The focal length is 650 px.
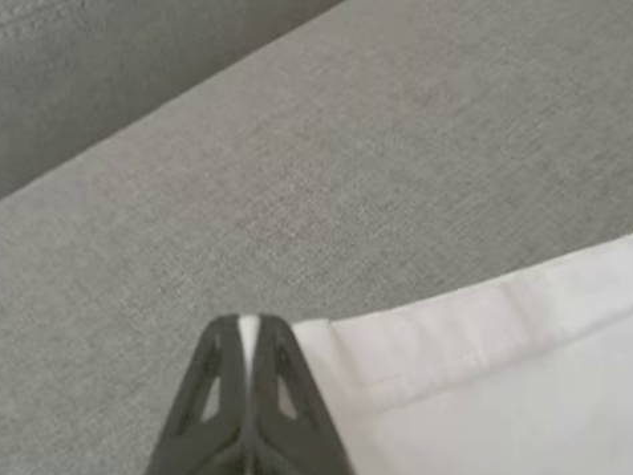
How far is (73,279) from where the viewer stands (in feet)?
0.613

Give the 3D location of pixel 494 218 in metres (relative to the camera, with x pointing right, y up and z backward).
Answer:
(0.052, 0.005, -0.201)

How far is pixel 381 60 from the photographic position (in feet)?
0.806

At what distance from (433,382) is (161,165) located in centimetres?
11.3

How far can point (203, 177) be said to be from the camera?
0.211 metres

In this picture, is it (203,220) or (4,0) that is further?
(4,0)

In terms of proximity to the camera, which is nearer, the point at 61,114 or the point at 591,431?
the point at 591,431

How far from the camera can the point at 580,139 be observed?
0.219 m

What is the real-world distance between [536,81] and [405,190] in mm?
67

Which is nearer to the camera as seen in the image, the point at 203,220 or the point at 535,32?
the point at 203,220

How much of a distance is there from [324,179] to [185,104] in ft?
0.210

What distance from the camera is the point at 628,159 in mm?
215

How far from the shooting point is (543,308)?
18.3 centimetres

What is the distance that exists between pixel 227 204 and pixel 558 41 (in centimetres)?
13.6

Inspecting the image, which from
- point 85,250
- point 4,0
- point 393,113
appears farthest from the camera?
point 4,0

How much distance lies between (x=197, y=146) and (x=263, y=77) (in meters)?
0.041

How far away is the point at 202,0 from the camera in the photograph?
339 mm

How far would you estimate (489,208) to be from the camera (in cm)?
20.3

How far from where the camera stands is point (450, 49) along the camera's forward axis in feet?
0.810

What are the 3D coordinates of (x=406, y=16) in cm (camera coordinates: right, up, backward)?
(3.4, 8.6, -26.3)

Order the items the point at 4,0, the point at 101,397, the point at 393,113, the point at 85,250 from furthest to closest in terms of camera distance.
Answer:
the point at 4,0 → the point at 393,113 → the point at 85,250 → the point at 101,397

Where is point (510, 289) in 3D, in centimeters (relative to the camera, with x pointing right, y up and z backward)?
(5.3, -1.5, -18.6)

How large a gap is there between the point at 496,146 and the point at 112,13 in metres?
0.199
